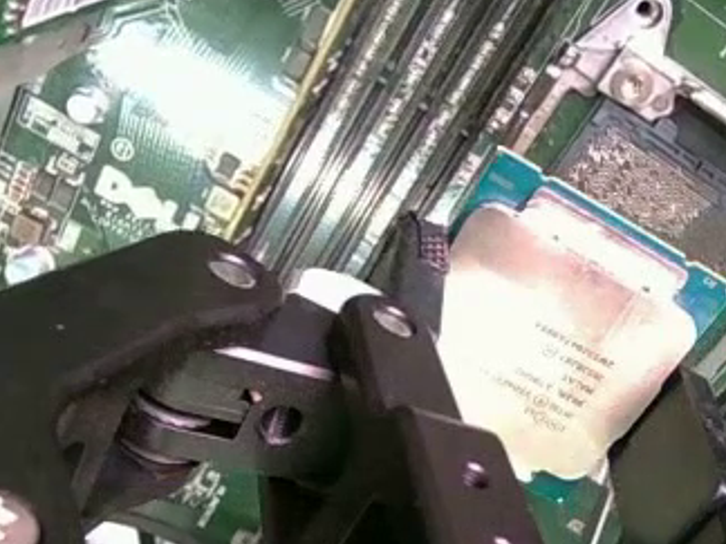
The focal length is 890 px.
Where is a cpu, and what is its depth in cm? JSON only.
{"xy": [570, 334], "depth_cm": 15.0}
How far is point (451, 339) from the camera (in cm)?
15.0
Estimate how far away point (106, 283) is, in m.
0.095
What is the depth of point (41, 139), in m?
0.203
